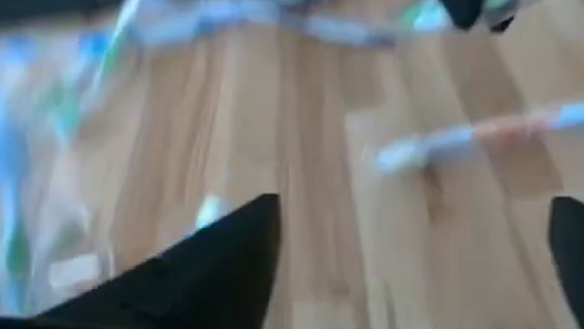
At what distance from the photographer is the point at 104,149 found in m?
0.426

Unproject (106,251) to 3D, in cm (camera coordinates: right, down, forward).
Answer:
(-12.2, 5.8, 35.6)

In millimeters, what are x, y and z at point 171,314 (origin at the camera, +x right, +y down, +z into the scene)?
(-14, 18, 65)

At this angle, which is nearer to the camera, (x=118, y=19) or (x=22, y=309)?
(x=22, y=309)

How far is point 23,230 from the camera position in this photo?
0.388 metres

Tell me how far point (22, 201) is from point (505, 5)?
0.385 meters

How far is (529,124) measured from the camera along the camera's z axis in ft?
1.093

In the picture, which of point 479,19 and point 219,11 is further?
point 219,11

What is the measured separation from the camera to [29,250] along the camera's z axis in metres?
0.373

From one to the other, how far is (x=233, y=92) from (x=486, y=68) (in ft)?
0.705

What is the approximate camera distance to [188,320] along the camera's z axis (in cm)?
6.9

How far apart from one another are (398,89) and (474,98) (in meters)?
0.062

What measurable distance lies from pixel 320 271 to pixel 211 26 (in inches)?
11.97

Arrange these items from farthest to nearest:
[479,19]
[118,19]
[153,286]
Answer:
[118,19] > [479,19] > [153,286]

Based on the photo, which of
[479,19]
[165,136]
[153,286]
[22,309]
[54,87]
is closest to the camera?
[153,286]

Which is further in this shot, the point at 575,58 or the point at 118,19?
the point at 118,19

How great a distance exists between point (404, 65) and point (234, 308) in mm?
357

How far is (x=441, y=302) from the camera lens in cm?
27.4

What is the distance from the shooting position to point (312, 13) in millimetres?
487

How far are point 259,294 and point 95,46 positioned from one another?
0.489 metres

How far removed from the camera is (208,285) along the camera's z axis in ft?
0.242

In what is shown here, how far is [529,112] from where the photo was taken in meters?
0.342

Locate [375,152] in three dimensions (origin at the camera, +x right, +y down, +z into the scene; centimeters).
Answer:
(6.1, -0.9, 35.3)
